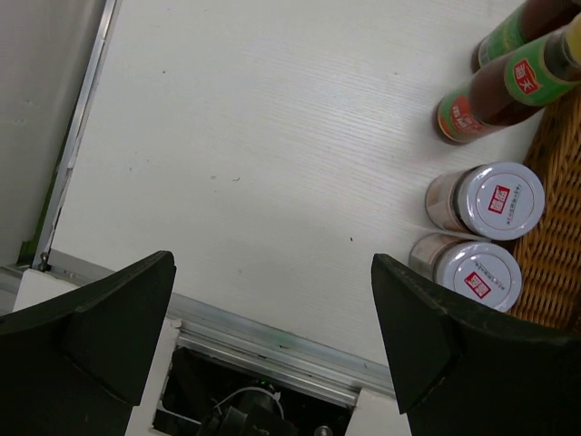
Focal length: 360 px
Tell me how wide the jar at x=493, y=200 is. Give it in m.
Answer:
0.054 meters
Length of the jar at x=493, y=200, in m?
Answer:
0.101 meters
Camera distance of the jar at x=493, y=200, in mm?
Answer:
271 millimeters
